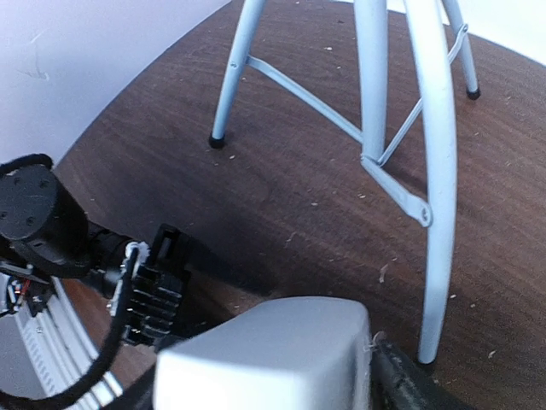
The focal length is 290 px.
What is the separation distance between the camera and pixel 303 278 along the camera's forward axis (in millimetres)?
258

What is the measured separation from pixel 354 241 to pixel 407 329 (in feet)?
0.311

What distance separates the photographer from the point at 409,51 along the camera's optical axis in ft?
1.198

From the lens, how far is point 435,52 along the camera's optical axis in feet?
0.275

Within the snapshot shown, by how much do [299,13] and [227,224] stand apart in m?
0.446

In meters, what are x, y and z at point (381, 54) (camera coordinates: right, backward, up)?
(0.064, -0.153, 0.090)

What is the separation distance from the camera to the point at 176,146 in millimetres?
382

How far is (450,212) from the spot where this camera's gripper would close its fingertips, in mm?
94

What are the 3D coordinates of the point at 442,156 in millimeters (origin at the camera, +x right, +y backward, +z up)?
(67, -103, 19)

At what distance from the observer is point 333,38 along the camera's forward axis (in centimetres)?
41.8

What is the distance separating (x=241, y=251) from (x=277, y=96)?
8.49 inches

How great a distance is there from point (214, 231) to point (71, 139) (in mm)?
471

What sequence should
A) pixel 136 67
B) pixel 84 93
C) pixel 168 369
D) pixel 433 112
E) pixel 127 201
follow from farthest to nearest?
1. pixel 136 67
2. pixel 84 93
3. pixel 127 201
4. pixel 433 112
5. pixel 168 369

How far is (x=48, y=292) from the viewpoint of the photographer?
0.314 m

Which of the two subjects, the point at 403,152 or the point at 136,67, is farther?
the point at 136,67

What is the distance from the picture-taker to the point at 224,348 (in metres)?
0.075

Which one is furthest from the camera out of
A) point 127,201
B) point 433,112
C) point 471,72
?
point 127,201

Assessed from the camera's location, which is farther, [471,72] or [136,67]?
[136,67]

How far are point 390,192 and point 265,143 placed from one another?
20.3 cm

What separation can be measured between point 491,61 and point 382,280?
38.2cm

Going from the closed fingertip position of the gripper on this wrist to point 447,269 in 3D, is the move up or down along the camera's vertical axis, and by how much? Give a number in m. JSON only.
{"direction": "up", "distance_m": 0.020}

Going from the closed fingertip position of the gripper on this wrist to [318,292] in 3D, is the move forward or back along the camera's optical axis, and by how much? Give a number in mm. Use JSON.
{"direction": "forward", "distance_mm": 156}

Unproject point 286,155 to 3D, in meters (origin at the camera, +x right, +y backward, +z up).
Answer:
(0.010, -0.326, 0.053)

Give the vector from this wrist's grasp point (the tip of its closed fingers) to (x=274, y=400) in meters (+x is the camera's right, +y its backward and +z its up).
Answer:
(-0.002, 0.037, 0.010)

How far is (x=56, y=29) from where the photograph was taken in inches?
14.90

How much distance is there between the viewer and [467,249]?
0.228 meters

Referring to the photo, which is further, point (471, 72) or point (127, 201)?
point (127, 201)
